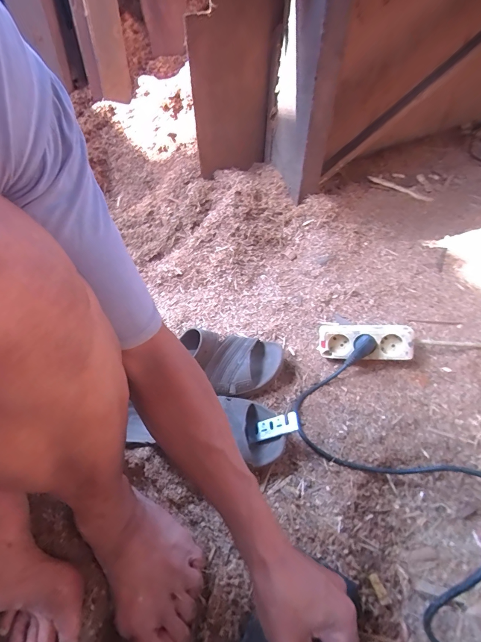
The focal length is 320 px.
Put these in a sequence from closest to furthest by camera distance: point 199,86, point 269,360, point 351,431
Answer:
point 351,431 → point 269,360 → point 199,86

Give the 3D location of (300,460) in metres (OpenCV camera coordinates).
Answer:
(0.090, 0.208, 0.481)

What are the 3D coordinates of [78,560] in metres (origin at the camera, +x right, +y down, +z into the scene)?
(-0.204, 0.301, 0.407)

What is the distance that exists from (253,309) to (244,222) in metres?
0.234

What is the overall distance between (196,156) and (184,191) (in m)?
0.106

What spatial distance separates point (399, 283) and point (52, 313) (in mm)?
702

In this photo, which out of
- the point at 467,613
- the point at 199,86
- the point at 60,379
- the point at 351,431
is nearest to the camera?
the point at 60,379

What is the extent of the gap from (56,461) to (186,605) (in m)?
0.270

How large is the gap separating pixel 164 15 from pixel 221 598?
1403mm

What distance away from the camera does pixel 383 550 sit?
39.3cm

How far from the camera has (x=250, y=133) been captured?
2.897 feet

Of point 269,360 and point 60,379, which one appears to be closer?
point 60,379

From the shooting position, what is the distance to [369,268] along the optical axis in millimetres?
744

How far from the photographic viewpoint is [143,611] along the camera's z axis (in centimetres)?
35.7

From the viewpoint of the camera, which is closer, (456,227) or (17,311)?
(17,311)

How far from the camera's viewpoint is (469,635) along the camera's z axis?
13.56 inches

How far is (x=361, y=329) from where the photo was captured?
0.581 m

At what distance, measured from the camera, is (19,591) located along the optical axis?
1.118 ft

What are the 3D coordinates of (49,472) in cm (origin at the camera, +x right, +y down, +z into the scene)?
(-14.3, 11.3, 24.1)

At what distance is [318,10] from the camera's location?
2.077ft

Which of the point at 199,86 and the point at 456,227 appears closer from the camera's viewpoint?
the point at 199,86

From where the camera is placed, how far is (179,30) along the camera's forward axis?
0.994m

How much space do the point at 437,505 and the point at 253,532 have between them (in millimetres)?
285
